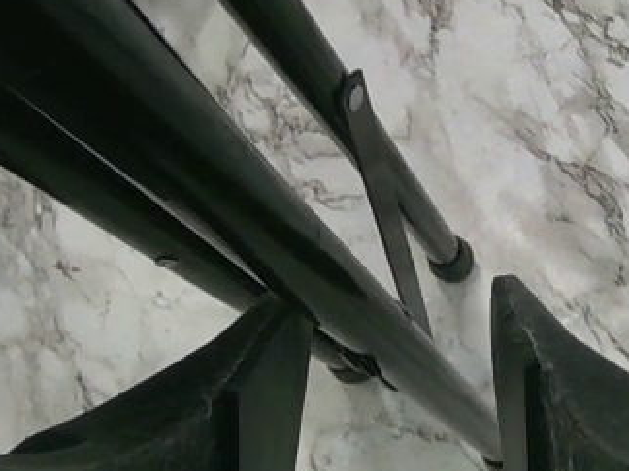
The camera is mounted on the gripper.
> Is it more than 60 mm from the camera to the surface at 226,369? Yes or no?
Yes.
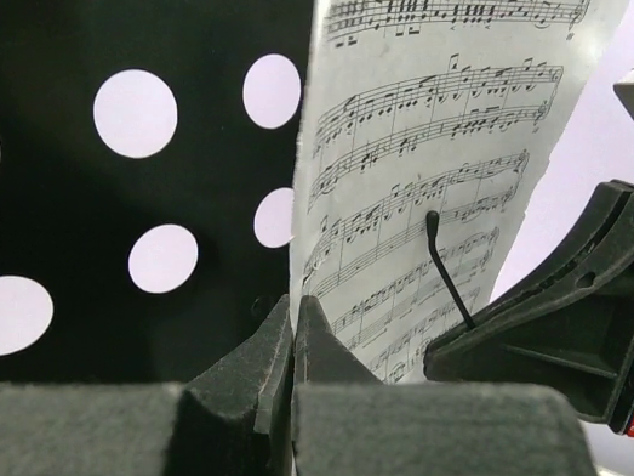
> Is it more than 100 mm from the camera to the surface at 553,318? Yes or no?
Yes.
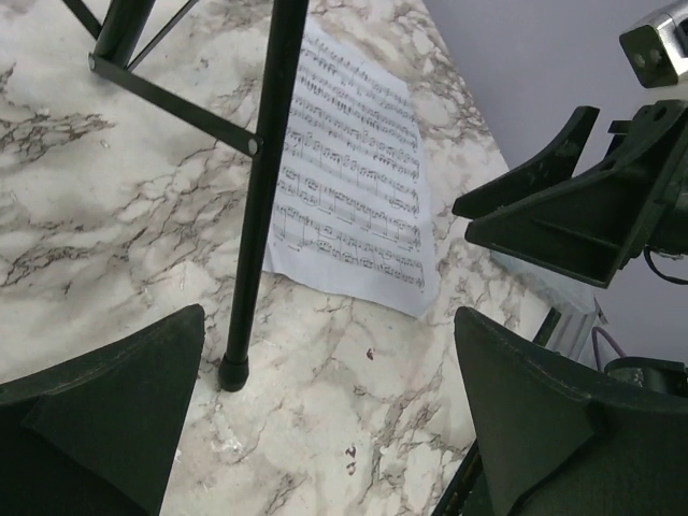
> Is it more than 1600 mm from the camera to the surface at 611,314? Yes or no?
No.
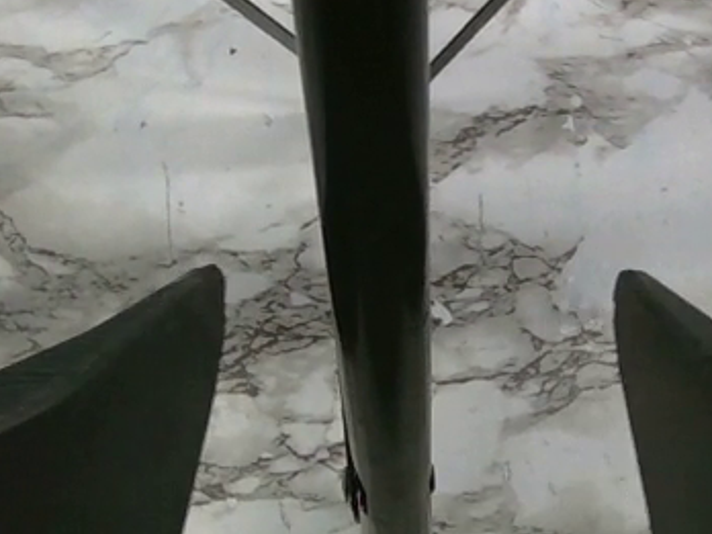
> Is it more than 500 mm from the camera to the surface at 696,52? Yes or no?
No.
